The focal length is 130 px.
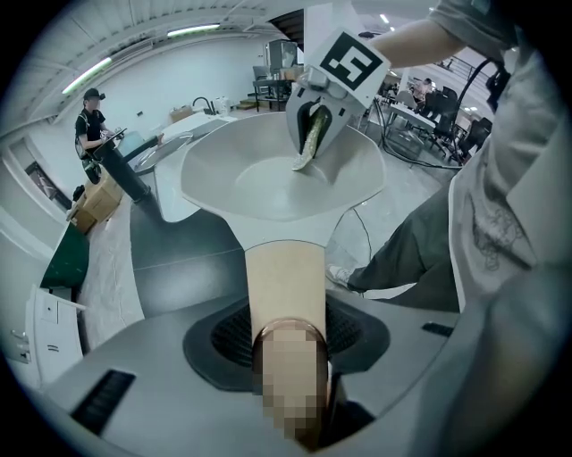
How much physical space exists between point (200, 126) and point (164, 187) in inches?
19.28

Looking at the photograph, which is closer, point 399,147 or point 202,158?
point 202,158

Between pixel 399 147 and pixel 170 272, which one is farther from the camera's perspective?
pixel 399 147

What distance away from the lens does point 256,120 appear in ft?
0.841

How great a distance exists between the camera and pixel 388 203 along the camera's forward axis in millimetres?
1226

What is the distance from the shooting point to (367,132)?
6.364ft

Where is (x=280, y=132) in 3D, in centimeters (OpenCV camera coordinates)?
(-1.1, -21.5, 27.7)

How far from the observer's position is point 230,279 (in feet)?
0.600

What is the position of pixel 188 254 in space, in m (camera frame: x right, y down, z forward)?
(-0.167, 0.052, 0.201)

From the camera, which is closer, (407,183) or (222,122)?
(222,122)

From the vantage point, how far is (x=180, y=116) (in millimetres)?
2595

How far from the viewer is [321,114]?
17.8 centimetres

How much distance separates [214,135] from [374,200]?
149.3cm

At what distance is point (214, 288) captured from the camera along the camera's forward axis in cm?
17.5

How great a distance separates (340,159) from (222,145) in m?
0.239

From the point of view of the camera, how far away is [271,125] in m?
0.268

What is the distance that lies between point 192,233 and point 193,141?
49.4 centimetres

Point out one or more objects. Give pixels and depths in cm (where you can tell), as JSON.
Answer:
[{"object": "bowl", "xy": [260, 183], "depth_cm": 26.2}, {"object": "person", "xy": [90, 130]}]
